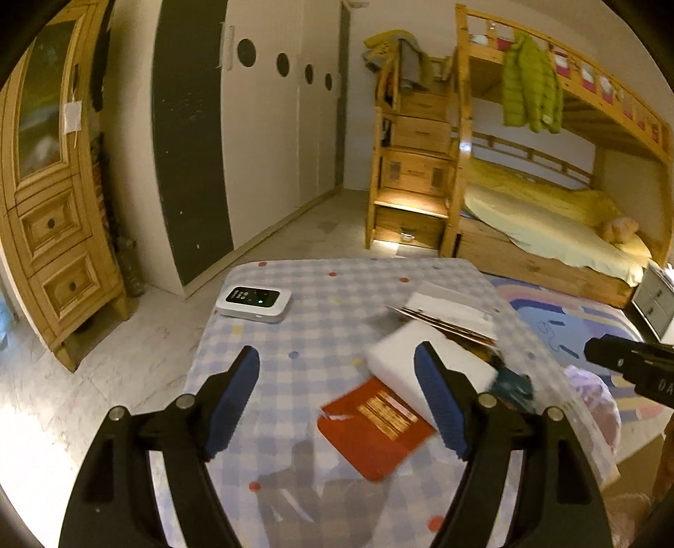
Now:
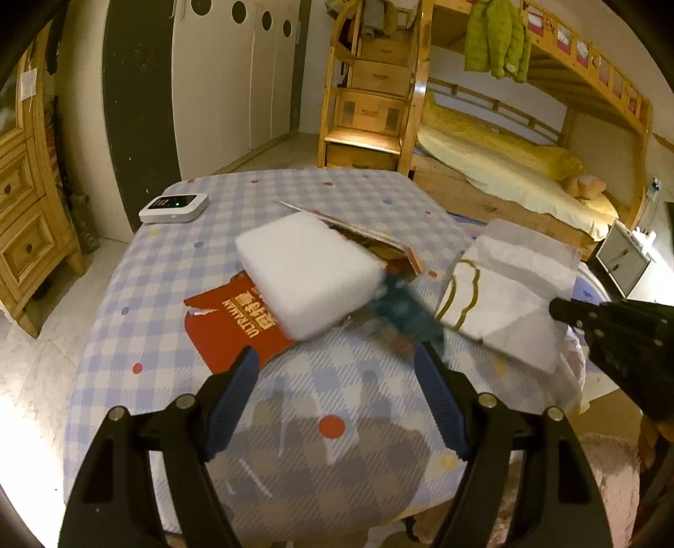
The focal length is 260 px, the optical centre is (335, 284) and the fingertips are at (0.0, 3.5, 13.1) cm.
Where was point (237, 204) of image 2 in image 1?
[322, 304]
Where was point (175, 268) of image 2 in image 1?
[274, 380]
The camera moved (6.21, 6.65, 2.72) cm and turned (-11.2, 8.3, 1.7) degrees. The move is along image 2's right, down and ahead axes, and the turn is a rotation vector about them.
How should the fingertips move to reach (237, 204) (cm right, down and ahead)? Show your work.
Same point in image 1: (322, 304)
Lens distortion: too large to triangulate
Estimated depth ≈ 31.8 cm
Right of the camera ≈ -13.1 cm
Down from the camera ≈ -10.7 cm
Offset = (right, down, depth) - fingertips = (-13.1, -10.7, 31.8) - (0.0, 3.5, 13.1) = (-13.1, -14.2, 18.7) cm
Between the fingers? no
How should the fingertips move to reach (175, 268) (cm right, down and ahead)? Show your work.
Same point in image 1: (274, 380)
Lens distortion: too large to triangulate
Estimated depth ≈ 22.0 cm
Right of the camera ≈ -15.7 cm
Down from the camera ≈ -1.6 cm
Offset = (right, down, depth) - fingertips = (-15.7, -1.6, 22.0) - (0.0, 3.5, 13.1) = (-15.7, -5.1, 8.9) cm
Between the fingers? no
